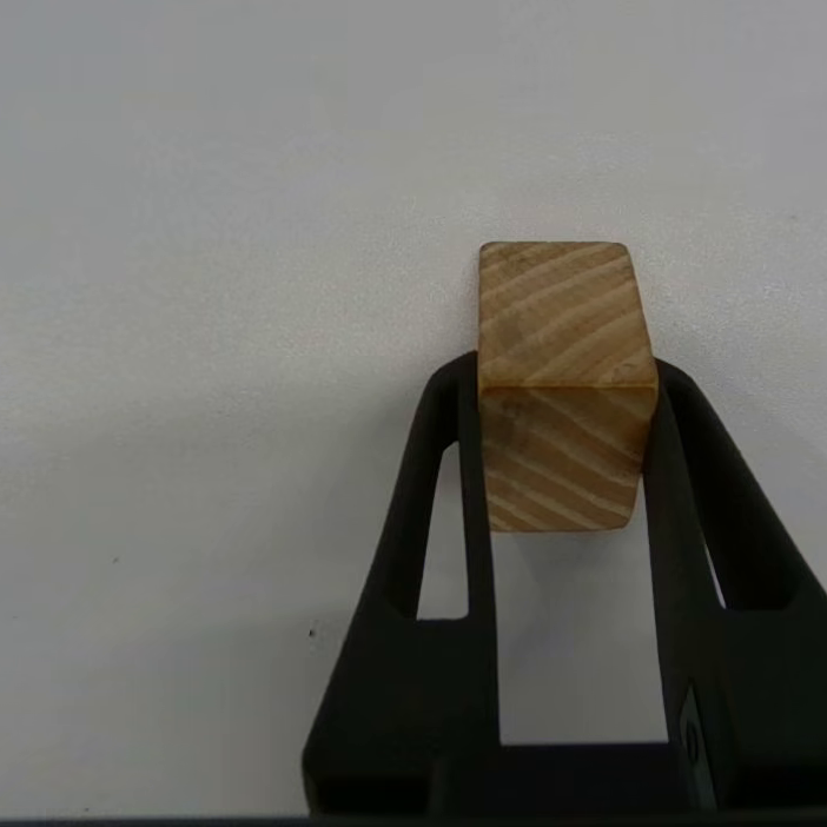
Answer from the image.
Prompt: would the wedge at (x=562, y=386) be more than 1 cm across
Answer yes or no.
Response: Yes

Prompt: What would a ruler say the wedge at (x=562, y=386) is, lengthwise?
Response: 4.7 cm

